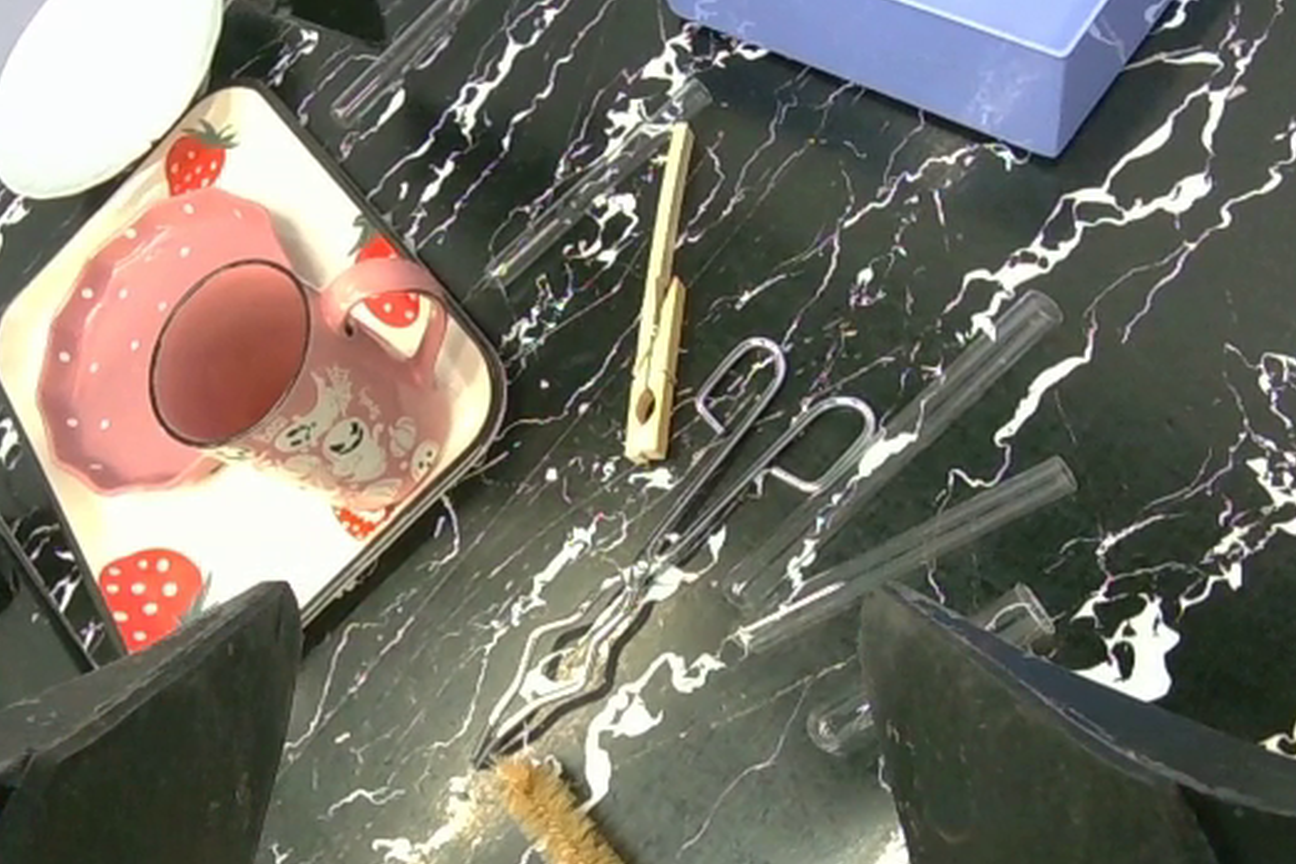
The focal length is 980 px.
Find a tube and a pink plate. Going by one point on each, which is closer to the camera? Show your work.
Tube: pixel (1034, 316), depth ≈ 40.7 cm
Pink plate: pixel (108, 440), depth ≈ 58.6 cm
Comparison: 40.7 < 58.6
Answer: tube
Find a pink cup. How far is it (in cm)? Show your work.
Location: (356, 423)
Edges: (150, 388), (438, 383)
Span in pixels = √((438 − 150)² + (388 − 383)²) = 288 px
Physical span ≈ 13.1 cm
Depth = focal length × physical span / span in pixels = 980 × 13.1 / 288 = 44.6 cm
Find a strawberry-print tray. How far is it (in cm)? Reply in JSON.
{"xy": [177, 547], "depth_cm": 55.1}
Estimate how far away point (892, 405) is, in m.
0.42
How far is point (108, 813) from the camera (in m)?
0.09
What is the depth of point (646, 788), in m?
0.41
